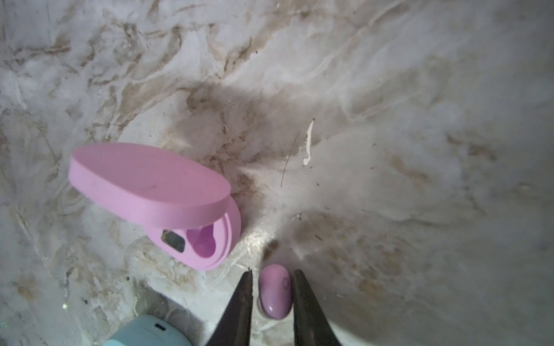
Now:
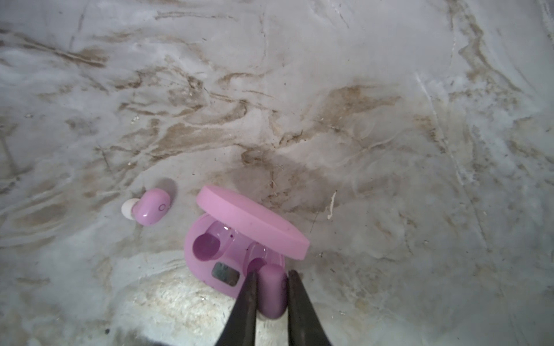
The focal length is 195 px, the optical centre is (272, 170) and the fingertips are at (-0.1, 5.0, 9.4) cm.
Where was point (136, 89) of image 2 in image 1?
[93, 61]
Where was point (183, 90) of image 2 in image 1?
[123, 43]
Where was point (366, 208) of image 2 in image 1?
[371, 138]
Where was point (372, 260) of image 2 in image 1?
[388, 223]
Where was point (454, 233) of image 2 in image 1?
out of view
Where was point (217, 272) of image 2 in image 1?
[166, 237]
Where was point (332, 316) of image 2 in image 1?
[325, 298]
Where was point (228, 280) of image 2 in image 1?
[175, 245]
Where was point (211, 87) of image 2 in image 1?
[144, 27]
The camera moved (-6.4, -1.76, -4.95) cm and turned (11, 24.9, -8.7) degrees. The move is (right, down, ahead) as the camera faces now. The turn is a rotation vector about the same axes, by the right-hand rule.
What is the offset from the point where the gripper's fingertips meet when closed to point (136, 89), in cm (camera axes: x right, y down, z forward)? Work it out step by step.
In image 1: (93, 61)
Lens distortion: small
Without the rotation = (93, 61) rotated by (-11, -24.9, 8.7) degrees = (-92, -1)
Shift in x = -92 - 136 = -228 px
Pixels from centre = -92 - 272 = -364 px
Depth = (focal length * move right - pixels from centre * move ahead) / shift = (195 * (-6.4) - (-364) * (-4.95)) / (-228) = (-1248 - 1801.8) / (-228) = -3049.8 / (-228) = 13.4 cm
Right of the camera ≈ -9.4 cm
Down from the camera ≈ -5.3 cm
Offset = (right, down, depth) - fingertips = (-9.4, -5.3, 13.4) - (-0.1, 5.0, 9.4) = (-9.3, -10.3, 4.0) cm
Between the fingers? no
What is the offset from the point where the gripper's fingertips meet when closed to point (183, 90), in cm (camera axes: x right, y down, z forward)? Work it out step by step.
In image 1: (123, 43)
Lens distortion: small
Without the rotation = (123, 43) rotated by (-11, -24.9, 8.7) degrees = (-11, 2)
Shift in x = -11 - 183 = -194 px
Pixels from centre = -11 - 272 = -283 px
Depth = (focal length * move right - pixels from centre * move ahead) / shift = (195 * (-6.4) - (-283) * (-4.95)) / (-194) = (-1248 - 1400.85) / (-194) = -2648.85 / (-194) = 13.7 cm
Right of the camera ≈ -6.2 cm
Down from the camera ≈ -5.3 cm
Offset = (right, down, depth) - fingertips = (-6.2, -5.3, 13.7) - (-0.1, 5.0, 9.4) = (-6.1, -10.3, 4.3) cm
Between the fingers? no
